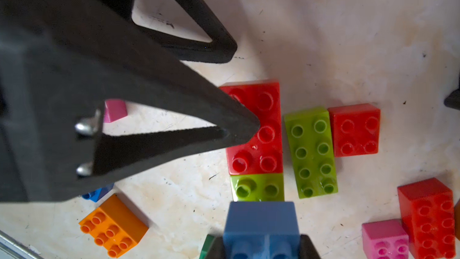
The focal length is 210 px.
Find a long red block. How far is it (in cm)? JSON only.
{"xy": [425, 198], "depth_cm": 16.3}
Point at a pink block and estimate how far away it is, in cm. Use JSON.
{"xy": [384, 235], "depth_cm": 17.9}
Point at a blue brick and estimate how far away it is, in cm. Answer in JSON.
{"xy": [262, 235], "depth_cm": 8.3}
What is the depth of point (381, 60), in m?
0.151
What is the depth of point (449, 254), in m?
0.174
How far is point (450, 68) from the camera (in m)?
0.149
